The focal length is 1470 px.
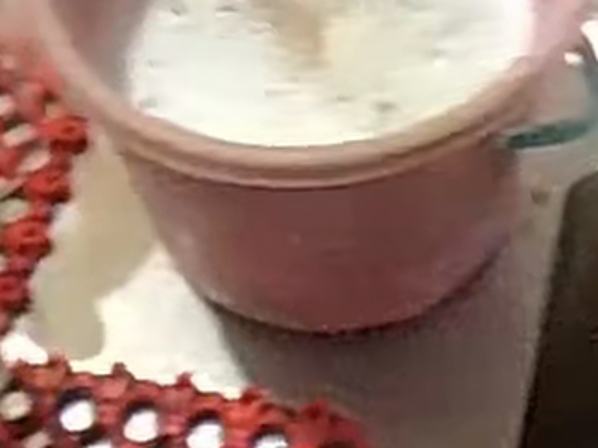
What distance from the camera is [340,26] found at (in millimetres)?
490

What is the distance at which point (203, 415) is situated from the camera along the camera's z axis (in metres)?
0.511

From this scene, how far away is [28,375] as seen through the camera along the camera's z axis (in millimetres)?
523

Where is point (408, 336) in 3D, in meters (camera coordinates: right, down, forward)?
(0.040, 0.040, 0.527)

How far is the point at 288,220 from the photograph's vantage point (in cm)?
47.8

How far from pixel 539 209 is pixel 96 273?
168 mm

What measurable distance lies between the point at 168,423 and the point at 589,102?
0.181 m

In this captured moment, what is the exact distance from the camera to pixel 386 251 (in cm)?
48.5

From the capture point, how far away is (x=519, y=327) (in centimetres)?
52.3

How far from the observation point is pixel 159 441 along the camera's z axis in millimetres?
508

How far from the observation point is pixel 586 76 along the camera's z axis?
46.8 cm

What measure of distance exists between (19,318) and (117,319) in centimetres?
3.8

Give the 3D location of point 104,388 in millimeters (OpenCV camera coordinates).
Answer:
(-68, 57, 519)

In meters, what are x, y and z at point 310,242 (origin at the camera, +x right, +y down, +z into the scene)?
(0.004, 0.006, 0.484)

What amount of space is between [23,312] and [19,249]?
24 millimetres

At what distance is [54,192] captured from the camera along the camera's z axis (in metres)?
0.569
